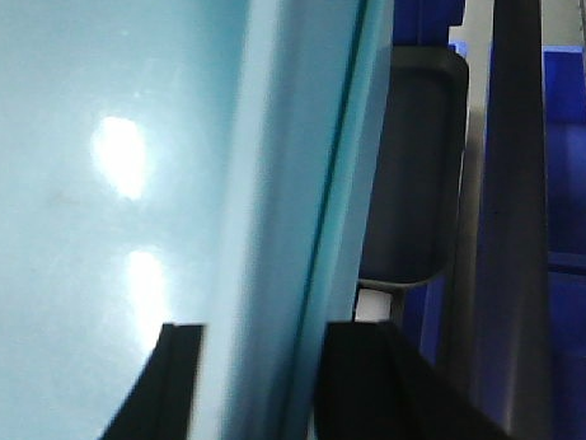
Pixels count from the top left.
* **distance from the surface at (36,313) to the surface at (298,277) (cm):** 12
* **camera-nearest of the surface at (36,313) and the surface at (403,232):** surface at (36,313)
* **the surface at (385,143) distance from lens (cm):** 47
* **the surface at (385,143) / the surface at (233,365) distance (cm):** 41
